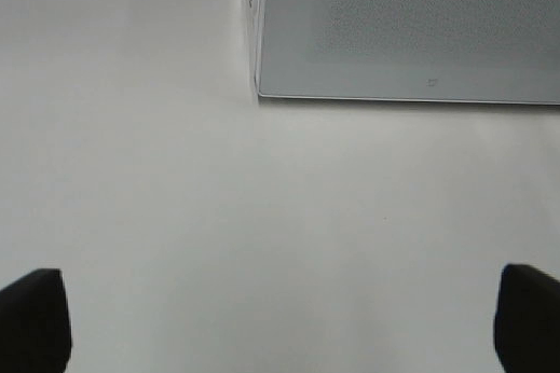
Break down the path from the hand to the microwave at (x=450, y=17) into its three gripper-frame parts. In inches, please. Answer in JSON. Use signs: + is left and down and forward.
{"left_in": -6, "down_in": -1, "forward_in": 15}

